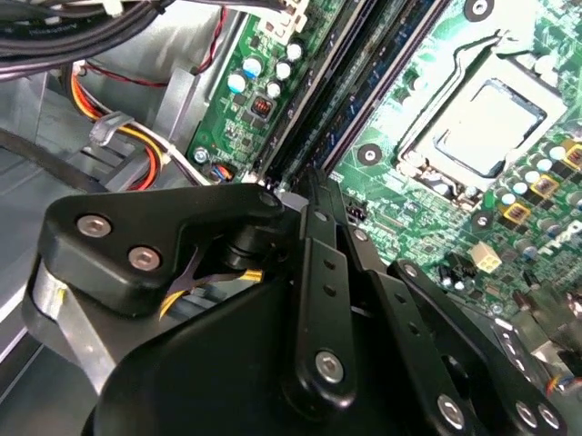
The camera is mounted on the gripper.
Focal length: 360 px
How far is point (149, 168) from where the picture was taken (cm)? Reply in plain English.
The range from the camera to point (149, 168) is 16.4 cm.
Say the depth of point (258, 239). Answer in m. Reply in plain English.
Relative to the camera, point (258, 239) sits at a depth of 0.112 m.
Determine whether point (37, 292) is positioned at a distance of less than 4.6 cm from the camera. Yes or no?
No
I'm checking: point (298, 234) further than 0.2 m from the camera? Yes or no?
No
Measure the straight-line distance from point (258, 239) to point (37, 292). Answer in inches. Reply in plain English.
The real-world distance between point (258, 239) and point (37, 292) is approximately 2.3 in.
